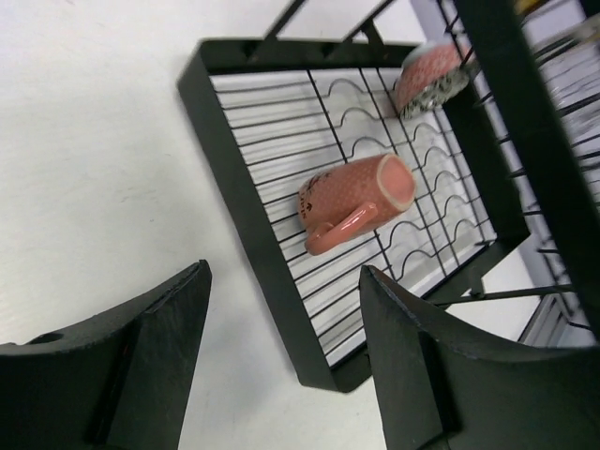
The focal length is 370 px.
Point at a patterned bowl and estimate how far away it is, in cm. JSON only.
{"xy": [432, 77], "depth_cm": 41.2}
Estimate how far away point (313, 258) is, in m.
0.34
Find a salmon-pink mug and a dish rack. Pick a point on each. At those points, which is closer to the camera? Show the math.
Salmon-pink mug: at (354, 197), depth: about 27.7 cm
Dish rack: at (282, 112), depth: about 36.3 cm
Compare the depths: 27.7 < 36.3
Answer: salmon-pink mug
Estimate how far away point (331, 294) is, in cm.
35.1
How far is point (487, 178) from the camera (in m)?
0.52
